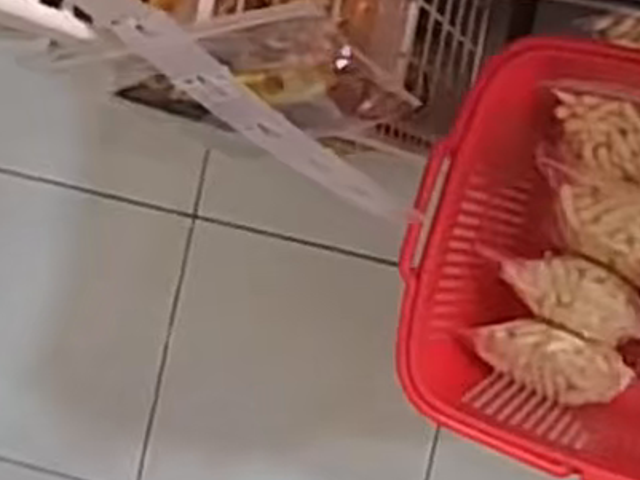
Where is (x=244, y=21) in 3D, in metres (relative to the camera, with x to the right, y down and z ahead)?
(-0.033, -0.103, 0.556)

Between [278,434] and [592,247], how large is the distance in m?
0.983

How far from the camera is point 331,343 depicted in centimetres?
181.3

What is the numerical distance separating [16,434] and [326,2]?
128.1cm

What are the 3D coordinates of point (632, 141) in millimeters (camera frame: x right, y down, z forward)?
(245, -78, 863)

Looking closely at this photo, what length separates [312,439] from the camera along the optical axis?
1.816m

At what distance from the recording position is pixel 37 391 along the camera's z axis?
6.355ft

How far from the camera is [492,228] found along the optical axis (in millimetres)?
940

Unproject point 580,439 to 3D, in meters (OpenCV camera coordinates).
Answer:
(0.226, 0.174, 0.958)

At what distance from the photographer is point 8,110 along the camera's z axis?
6.045 feet

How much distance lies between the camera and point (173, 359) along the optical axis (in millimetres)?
1728

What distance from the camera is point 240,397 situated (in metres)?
1.776

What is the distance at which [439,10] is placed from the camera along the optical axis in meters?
1.131

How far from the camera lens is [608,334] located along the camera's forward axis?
0.851m
